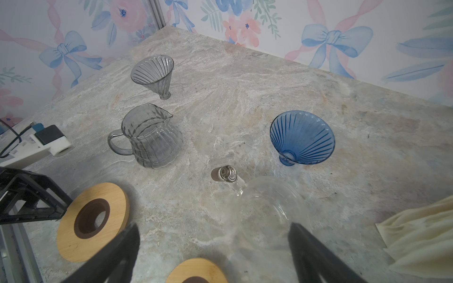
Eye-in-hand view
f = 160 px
Q: Tell me the gap between the fingertips and the smoke-grey ribbed pitcher at (154, 142). No need to be exact. Reply in plain English.
A: Something like 0.23m.
Q: Along the gripper's pointing direction, how far is the fingertip plane from the blue fluted cone dripper at (302, 141)? No need to be exact. Reply in plain English.
A: Close to 0.19m.
Q: Determine the left-right offset of the blue fluted cone dripper at (302, 141) from the fingertips. No need to be exact. Reply in plain English.
A: Close to 0.16m right.
Q: Relative to the hand, does the grey fluted cone dripper at (151, 71) fall on the left or right? Reply in plain English.
A: For the grey fluted cone dripper at (151, 71), it's left.
Q: Up or down, in the image from the gripper's camera, to point the fingers at the grey fluted cone dripper at (151, 71)? Reply in plain English.
A: Shift up.
